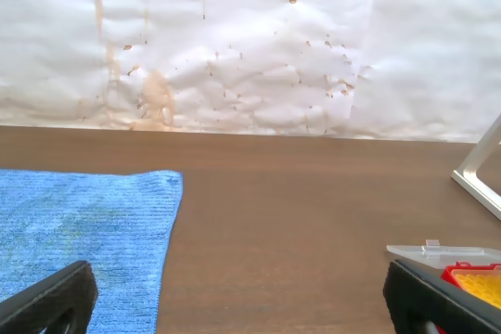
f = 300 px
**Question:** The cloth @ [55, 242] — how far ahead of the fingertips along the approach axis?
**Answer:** 17 centimeters.

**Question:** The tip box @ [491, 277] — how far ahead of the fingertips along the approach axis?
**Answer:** 13 centimeters.

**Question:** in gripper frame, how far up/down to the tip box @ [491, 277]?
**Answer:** 12 centimeters down.

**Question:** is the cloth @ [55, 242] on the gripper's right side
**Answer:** Nope.

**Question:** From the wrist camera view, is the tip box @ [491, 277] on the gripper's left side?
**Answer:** Nope.

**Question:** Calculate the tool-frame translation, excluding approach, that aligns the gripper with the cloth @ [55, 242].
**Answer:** 21 centimeters left; 15 centimeters down.

